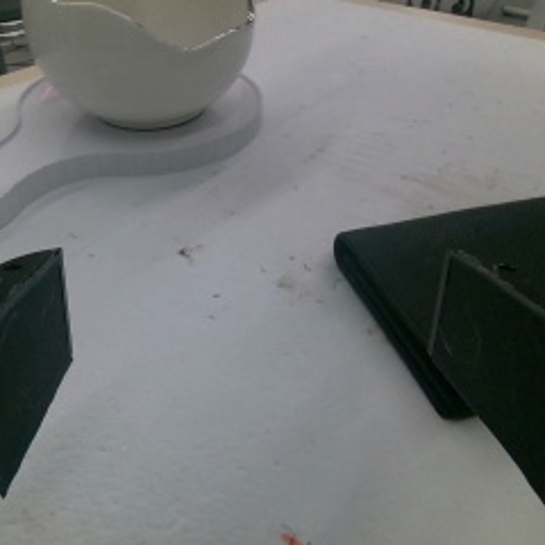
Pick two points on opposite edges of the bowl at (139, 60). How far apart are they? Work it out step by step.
Real size ≈ 11.7 cm
Edge pixels: (39, 64), (244, 64)
Size in the image = 244 - 39 = 205 px
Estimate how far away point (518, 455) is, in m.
0.079
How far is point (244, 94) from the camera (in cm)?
35.9
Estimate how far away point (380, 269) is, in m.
0.207
